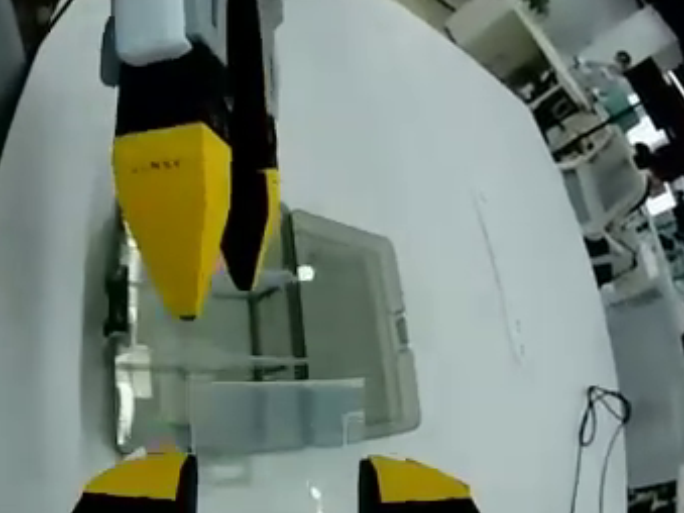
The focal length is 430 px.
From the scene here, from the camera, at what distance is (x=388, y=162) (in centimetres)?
48.2

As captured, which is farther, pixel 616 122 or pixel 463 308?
pixel 616 122

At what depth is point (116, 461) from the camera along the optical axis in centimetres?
19.3

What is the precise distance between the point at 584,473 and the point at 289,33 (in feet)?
2.67

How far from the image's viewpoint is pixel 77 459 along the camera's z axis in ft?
0.59

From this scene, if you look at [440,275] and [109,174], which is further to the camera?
[440,275]

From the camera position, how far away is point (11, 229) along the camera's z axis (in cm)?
19.6

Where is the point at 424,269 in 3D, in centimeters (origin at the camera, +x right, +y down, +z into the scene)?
(8.8, 1.4, 44.8)

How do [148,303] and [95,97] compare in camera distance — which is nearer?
[148,303]

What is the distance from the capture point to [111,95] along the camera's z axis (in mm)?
277

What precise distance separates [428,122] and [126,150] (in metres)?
0.58

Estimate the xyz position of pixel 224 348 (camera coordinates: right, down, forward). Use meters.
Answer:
(-0.075, 0.060, 0.265)

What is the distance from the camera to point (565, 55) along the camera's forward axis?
4.65 m

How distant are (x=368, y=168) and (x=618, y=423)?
2.848 feet

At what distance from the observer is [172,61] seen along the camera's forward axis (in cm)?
8.4

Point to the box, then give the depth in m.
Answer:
(348,289), 0.323 m

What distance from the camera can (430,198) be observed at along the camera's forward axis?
51.3cm

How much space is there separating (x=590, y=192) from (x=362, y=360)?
2.15 metres
